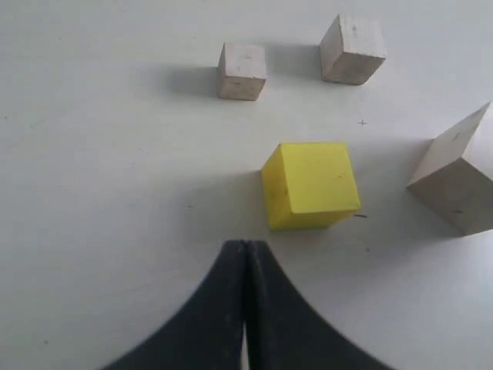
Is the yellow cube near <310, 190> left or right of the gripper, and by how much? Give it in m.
0.050 m right.
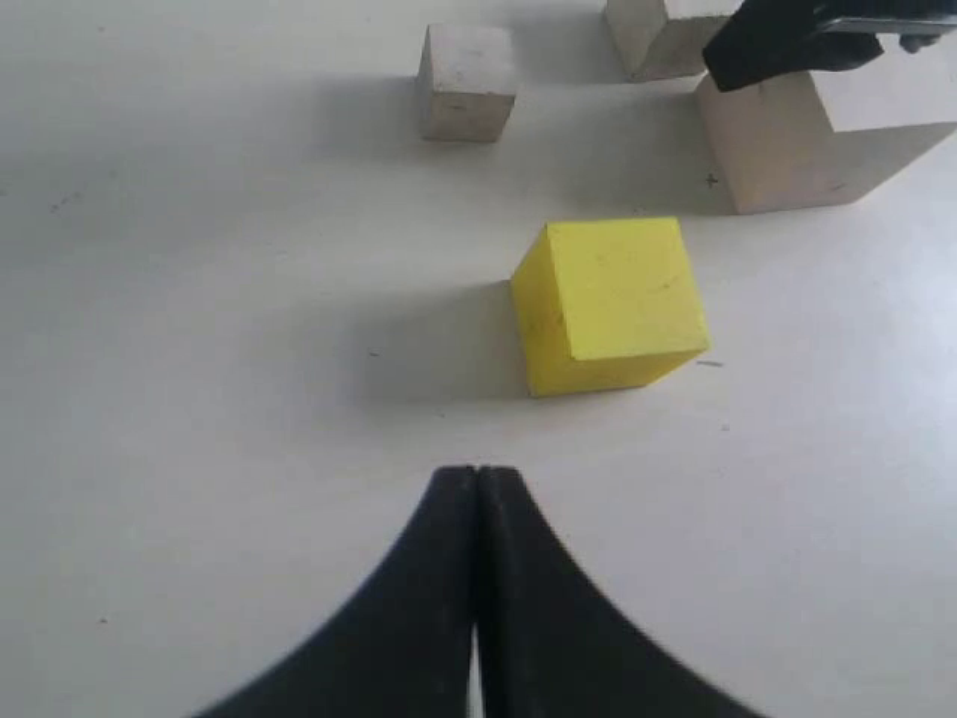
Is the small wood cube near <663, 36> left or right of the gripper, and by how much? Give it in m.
0.093 m right.
